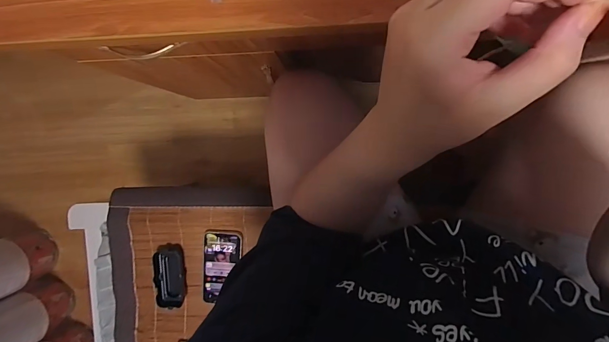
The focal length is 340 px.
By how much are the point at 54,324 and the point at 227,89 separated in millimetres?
937

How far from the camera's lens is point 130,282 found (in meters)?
0.67

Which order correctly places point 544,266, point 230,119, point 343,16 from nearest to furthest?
point 343,16 → point 544,266 → point 230,119

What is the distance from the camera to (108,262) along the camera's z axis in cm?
68.6

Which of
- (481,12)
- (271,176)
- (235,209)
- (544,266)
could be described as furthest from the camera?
(235,209)

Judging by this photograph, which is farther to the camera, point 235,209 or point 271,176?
point 235,209

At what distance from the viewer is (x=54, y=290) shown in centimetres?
112.1

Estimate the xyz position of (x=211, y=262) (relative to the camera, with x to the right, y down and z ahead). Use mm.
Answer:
(-180, 176, 658)

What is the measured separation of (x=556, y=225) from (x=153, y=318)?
70.9 centimetres

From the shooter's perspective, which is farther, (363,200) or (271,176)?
(271,176)

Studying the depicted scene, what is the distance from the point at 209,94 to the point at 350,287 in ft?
2.19

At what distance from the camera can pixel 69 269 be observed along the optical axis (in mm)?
1154

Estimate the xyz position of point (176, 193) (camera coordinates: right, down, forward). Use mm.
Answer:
(-268, 48, 717)

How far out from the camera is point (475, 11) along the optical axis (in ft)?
0.49

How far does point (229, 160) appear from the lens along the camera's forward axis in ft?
3.57

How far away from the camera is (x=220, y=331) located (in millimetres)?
268

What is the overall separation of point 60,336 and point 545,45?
1397mm

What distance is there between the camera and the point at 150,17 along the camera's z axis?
288mm

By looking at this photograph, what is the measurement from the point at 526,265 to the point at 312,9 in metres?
0.32

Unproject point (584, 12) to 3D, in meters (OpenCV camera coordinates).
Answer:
(0.119, -0.067, 0.145)

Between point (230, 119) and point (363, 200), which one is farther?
point (230, 119)

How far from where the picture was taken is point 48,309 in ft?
3.61

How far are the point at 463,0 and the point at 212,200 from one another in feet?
2.29
